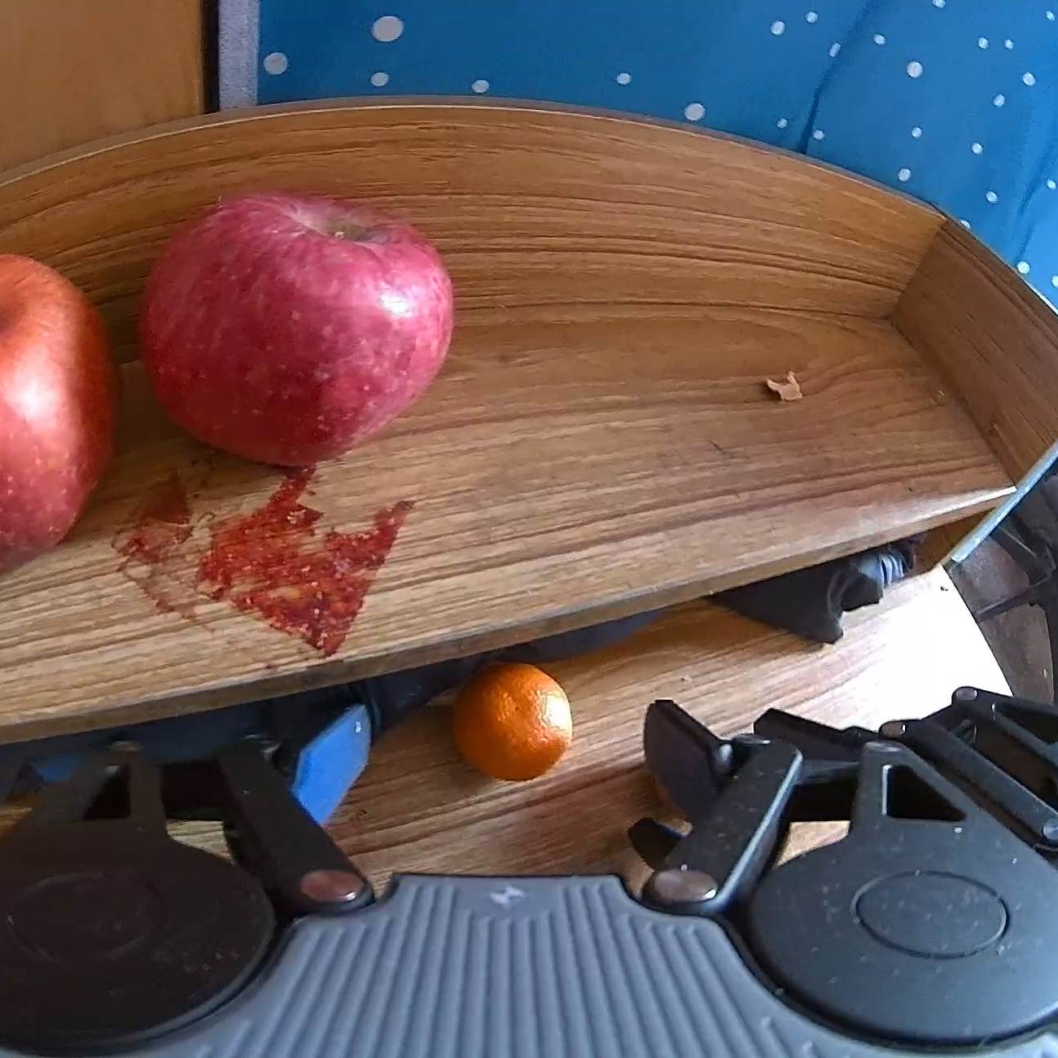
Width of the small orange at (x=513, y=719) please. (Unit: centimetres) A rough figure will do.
roughly 3 centimetres

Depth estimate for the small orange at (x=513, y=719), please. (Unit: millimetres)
I'd say 156 millimetres.

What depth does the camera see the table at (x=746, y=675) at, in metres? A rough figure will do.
The camera is 0.20 metres from the table at (x=746, y=675).

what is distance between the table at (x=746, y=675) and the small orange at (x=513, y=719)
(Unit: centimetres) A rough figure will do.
That's roughly 9 centimetres.

